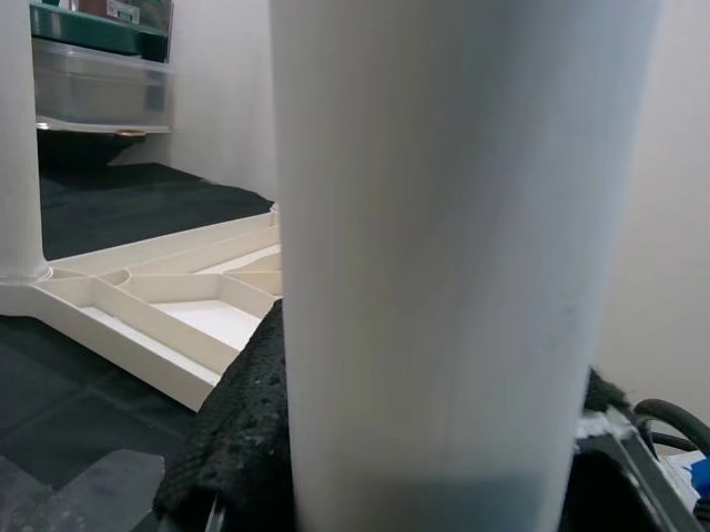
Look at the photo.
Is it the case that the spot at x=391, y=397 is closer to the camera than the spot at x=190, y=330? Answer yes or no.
Yes.
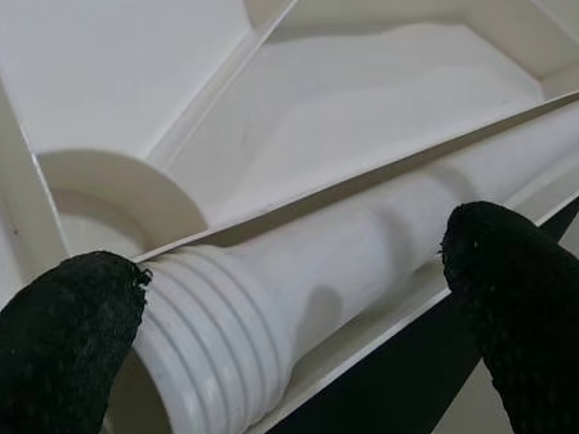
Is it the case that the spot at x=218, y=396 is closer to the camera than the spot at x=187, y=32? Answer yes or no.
Yes.
